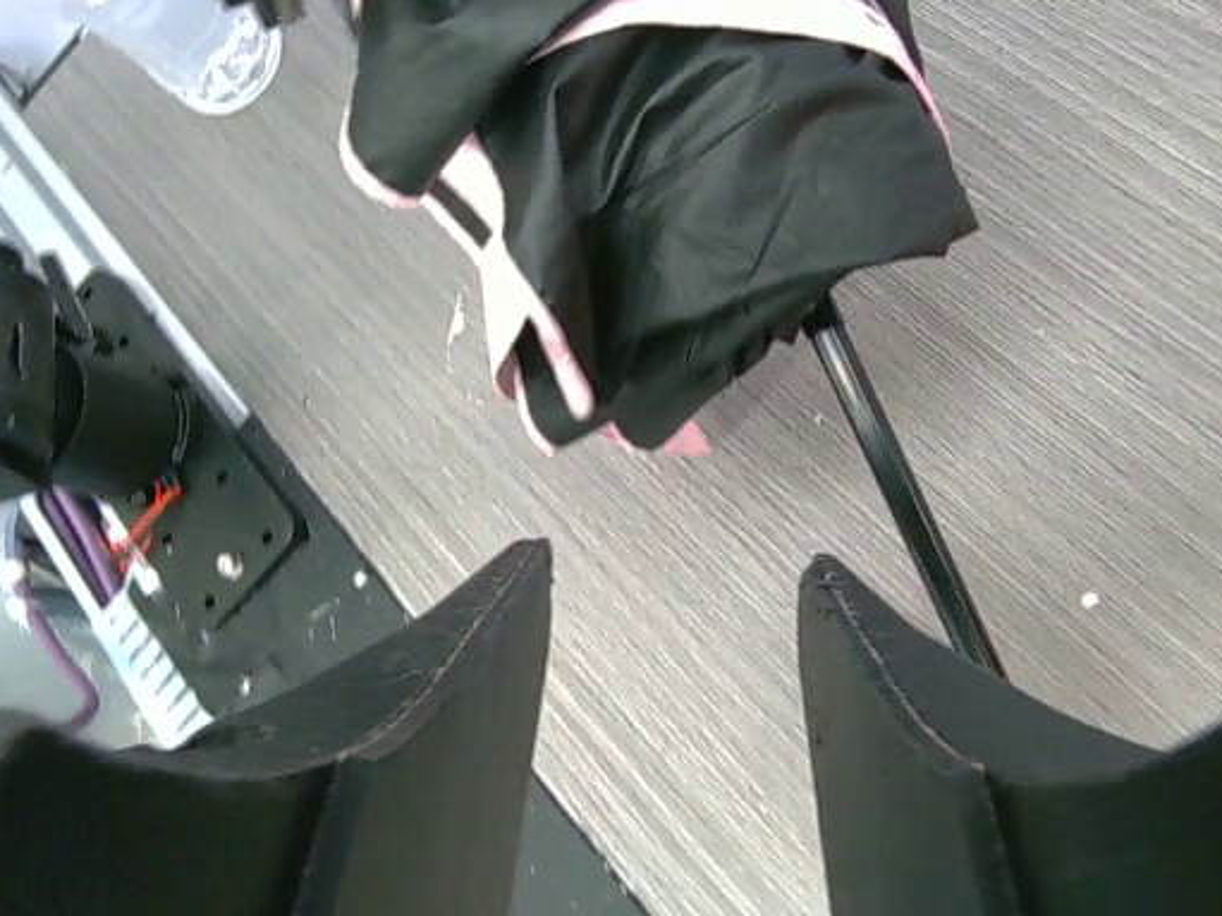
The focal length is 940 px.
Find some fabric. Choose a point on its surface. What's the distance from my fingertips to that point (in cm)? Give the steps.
Where the fingertips would meet: at (669, 569), depth ≈ 14.9 cm
Fabric: at (649, 92), depth ≈ 15.7 cm
Forward = object depth - fingertip depth = 15.7 - 14.9 = 0.8 cm
Right of the fingertips ≈ -0.4 cm
Down from the fingertips ≈ -7.9 cm
Total distance = sqrt(forward^2 + right^2 + down^2) = sqrt(0.8^2 + (-0.4)^2 + (-7.9)^2) = 8.0 cm
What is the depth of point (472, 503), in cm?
39.3
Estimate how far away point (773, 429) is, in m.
0.358
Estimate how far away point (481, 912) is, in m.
0.104
